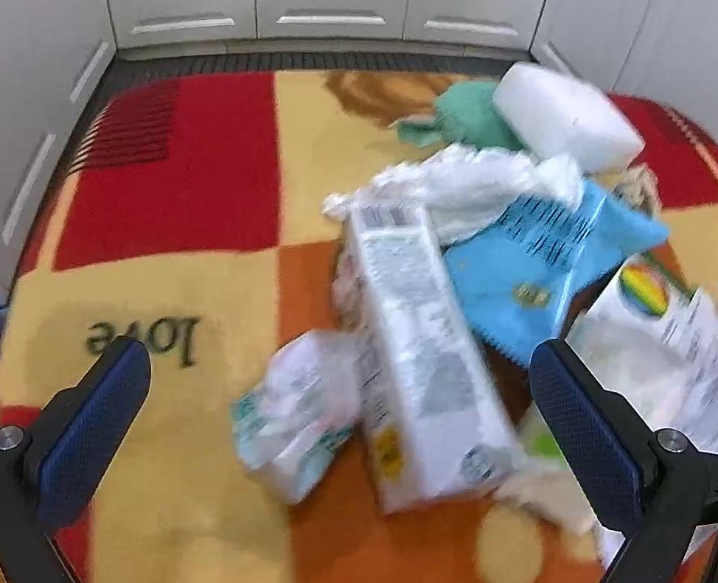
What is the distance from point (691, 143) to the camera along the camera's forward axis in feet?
1.102

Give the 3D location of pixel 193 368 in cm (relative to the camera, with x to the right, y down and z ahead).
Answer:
(-7.2, 3.6, 18.9)

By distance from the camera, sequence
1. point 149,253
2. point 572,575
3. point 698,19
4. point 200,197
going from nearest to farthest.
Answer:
point 572,575 < point 149,253 < point 200,197 < point 698,19

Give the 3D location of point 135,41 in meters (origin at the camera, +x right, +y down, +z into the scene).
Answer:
(-0.684, -0.738, 1.103)

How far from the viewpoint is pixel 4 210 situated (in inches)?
24.78

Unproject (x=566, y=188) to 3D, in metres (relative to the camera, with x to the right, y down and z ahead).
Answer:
(0.085, -0.039, 0.167)

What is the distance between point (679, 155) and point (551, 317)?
0.935ft

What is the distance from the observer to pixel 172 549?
146 millimetres

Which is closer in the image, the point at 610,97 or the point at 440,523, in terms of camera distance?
the point at 440,523

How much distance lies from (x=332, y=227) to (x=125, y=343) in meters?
0.154

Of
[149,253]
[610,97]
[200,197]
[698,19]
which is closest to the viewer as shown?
[149,253]

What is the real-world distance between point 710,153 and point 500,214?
328 mm

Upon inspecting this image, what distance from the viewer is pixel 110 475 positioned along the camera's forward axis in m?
0.158

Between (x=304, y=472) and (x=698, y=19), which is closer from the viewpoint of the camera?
(x=304, y=472)

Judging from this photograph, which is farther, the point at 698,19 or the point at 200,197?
the point at 698,19

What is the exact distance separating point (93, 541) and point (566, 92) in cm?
30.4

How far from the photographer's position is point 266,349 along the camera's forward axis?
0.198m

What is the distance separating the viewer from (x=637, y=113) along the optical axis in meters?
0.347

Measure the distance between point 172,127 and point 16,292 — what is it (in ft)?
0.492

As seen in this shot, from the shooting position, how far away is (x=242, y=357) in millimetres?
195

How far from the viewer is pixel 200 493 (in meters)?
0.161

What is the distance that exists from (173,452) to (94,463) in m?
0.099

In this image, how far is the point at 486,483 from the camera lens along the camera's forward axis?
0.422ft
